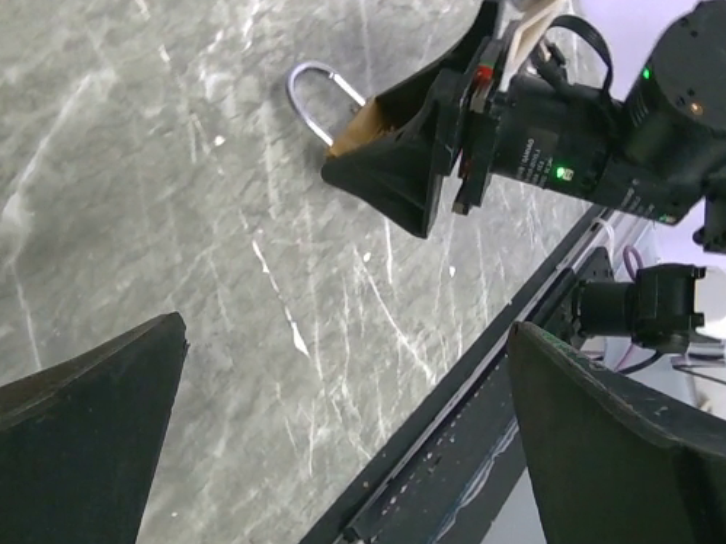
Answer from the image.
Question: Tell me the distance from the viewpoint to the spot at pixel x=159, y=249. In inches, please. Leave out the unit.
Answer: 12.5

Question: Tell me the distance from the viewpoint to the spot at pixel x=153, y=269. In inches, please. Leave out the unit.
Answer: 12.4

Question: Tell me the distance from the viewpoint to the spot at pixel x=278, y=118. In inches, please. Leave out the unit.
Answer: 14.9

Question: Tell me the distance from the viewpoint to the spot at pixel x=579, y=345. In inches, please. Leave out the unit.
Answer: 26.0

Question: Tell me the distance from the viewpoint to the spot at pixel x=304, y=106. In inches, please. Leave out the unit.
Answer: 15.5

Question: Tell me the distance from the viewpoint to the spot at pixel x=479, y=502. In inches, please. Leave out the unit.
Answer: 20.4

